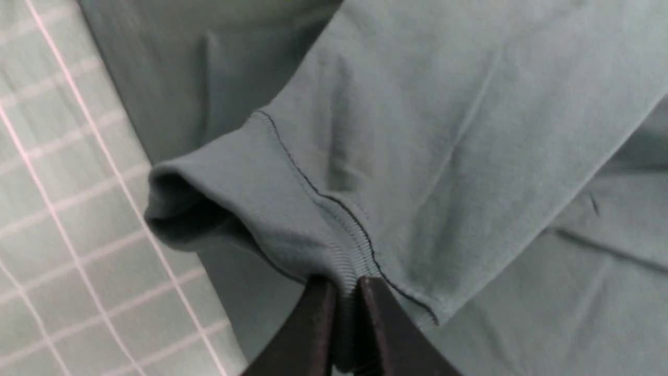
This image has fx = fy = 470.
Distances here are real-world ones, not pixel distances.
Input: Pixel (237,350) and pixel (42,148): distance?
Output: about 17.5 centimetres
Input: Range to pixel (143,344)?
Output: about 29.8 centimetres
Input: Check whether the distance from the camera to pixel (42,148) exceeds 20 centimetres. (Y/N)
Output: Y
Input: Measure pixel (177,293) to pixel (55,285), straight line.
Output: about 7.7 centimetres
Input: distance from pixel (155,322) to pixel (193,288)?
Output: about 3.2 centimetres
